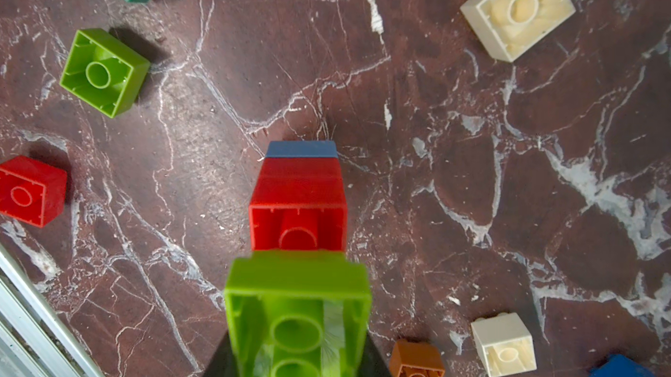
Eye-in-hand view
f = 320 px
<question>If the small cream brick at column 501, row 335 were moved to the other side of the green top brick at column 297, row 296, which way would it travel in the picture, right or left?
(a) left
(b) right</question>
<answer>a</answer>
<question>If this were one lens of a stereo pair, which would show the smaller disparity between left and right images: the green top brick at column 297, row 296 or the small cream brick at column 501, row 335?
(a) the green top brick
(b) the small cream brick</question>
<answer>b</answer>
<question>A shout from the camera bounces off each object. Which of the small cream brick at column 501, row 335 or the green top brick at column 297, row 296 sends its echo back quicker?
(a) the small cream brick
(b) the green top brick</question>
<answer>b</answer>
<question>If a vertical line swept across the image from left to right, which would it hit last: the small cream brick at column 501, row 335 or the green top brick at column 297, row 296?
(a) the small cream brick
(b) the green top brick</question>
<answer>a</answer>
